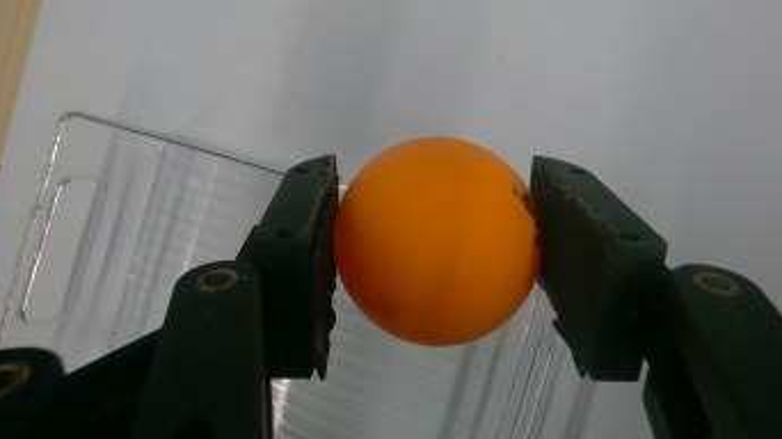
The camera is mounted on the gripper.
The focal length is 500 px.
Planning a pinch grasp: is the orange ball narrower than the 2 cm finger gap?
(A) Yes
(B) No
B
